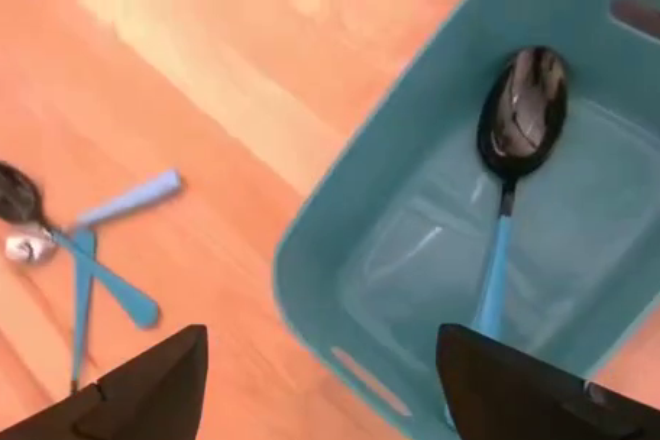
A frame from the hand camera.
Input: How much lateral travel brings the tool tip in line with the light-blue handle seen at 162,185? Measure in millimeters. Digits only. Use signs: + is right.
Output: -91
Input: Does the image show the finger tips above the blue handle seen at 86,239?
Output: no
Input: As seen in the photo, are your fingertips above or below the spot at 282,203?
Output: below
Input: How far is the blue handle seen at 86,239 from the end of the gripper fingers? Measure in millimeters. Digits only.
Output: 290
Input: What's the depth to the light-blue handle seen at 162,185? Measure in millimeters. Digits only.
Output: 332
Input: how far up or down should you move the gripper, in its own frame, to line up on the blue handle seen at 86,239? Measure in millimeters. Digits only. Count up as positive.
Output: -53
